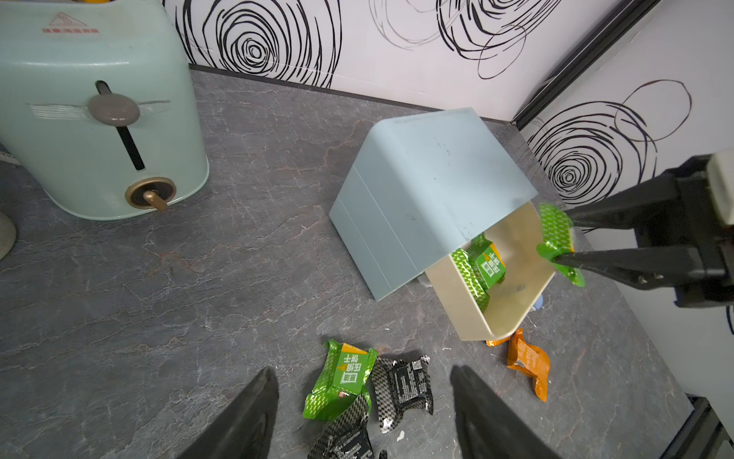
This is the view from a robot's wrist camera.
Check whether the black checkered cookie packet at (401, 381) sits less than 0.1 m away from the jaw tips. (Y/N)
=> N
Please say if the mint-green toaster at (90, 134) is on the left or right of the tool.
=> left
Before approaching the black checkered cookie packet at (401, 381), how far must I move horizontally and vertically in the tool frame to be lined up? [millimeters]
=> right: 42 and down: 184
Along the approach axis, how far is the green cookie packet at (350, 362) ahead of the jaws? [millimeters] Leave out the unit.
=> 123
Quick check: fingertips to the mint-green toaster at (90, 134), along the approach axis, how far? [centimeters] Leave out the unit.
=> 12.6
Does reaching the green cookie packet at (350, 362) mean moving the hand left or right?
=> left
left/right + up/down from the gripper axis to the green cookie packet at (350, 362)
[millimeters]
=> left: 15 and down: 152
